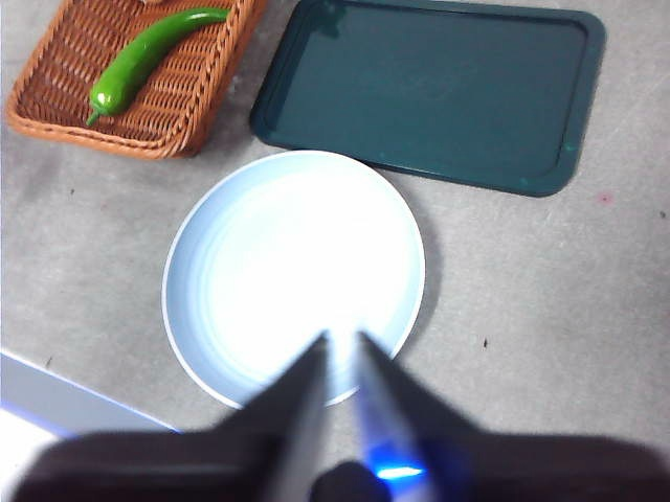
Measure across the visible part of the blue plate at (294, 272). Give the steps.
True size: about 19.6 cm
Opposite edges: (163, 281), (425, 275)
Apparent size = sqrt((425 - 163)^2 + (281 - 275)^2) = 262 px
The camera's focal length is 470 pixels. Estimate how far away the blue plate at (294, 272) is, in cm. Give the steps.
Depth = focal length * true size / apparent size = 470 * 19.6 / 262 = 35.2 cm
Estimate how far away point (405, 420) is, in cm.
8.3
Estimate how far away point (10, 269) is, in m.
0.432
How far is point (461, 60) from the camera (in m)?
0.390
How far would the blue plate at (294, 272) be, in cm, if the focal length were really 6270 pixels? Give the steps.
Depth = focal length * true size / apparent size = 6270 * 19.6 / 262 = 469.1 cm
